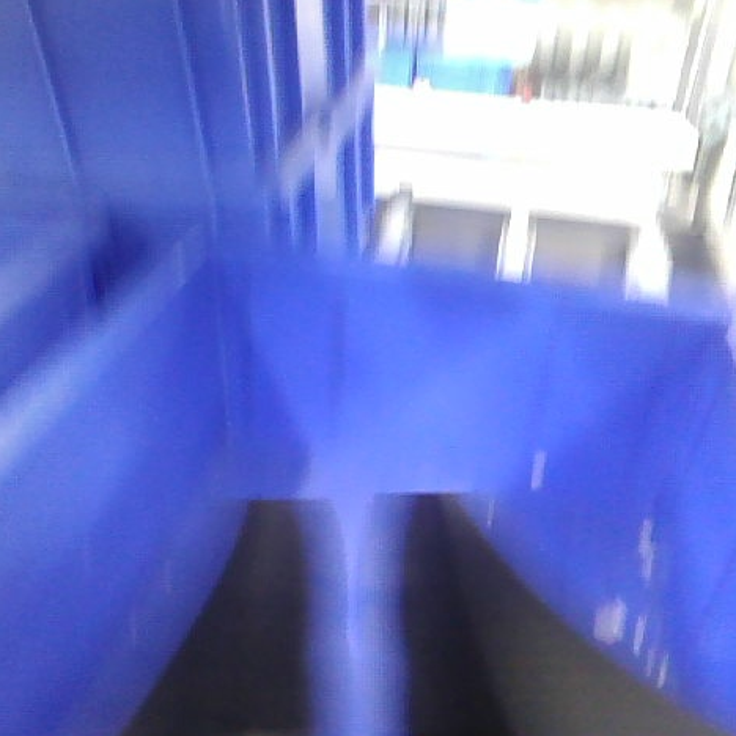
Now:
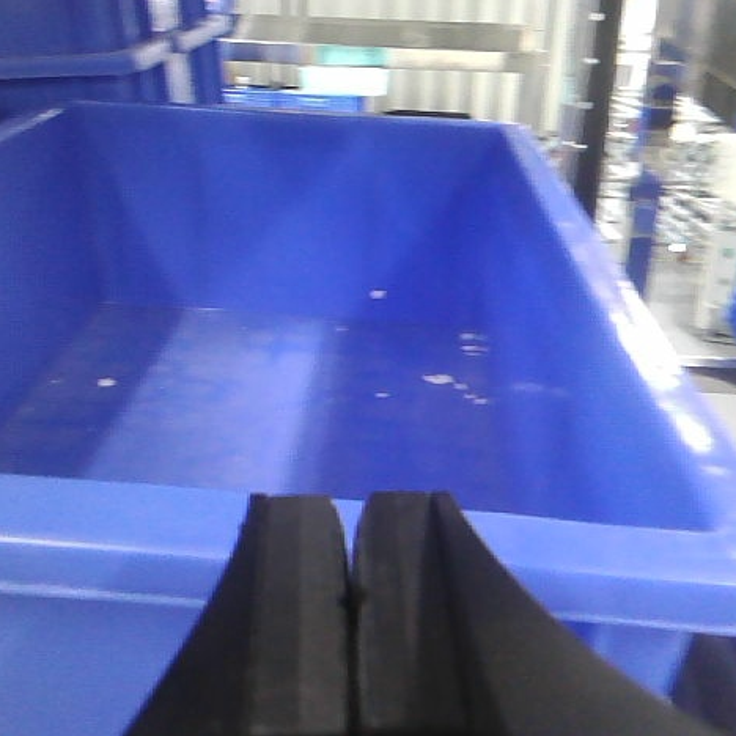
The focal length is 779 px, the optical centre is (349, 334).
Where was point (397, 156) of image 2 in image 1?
[582, 334]
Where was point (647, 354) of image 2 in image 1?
out of view
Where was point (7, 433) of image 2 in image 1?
[114, 663]
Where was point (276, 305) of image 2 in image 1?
[415, 469]
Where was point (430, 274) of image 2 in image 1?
[604, 462]
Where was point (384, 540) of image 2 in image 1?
on the gripper
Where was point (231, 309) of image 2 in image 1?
[365, 465]
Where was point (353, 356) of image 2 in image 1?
hidden
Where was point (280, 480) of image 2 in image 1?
out of view
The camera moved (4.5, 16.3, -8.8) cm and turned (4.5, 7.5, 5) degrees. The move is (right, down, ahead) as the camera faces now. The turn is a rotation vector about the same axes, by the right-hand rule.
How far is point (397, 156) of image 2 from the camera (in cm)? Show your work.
In image 1: (582, 334)
Lens distortion: small
Without the rotation = (582, 334) rotated by (-4.5, -7.5, -5) degrees = (477, 379)
Shift in y = 379 - 156 = 223 px
Pixels from centre = 379 - 334 = 45 px
Depth = (focal length · move down - pixels from centre · move ahead) / shift = (779 · 16.3 - 45 · (-8.8)) / 223 = (12697.7 - (-396)) / 223 = 13093.7 / 223 = 58.7 cm
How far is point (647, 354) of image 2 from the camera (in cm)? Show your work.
In image 1: out of view, so can't triangulate
Depth ≈ 25.6 cm
